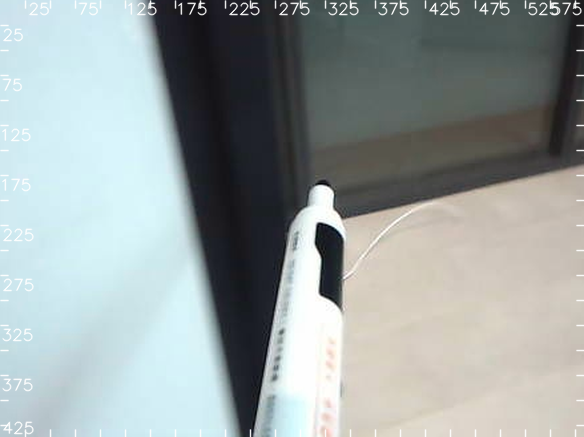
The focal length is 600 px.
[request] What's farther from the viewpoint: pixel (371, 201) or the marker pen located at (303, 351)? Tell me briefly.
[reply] Pixel (371, 201) is further away.
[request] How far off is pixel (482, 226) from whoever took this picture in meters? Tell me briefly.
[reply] It's roughly 2.11m from the lens.
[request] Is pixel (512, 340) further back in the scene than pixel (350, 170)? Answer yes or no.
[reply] no
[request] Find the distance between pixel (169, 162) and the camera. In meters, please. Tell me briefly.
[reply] I'd estimate 0.23m.
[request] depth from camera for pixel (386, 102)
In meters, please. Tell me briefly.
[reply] 2.07m.
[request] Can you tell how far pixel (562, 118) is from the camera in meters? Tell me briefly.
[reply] The depth is 2.29m.
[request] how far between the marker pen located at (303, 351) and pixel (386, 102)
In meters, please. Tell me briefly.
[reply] Somewhere around 2.02m.
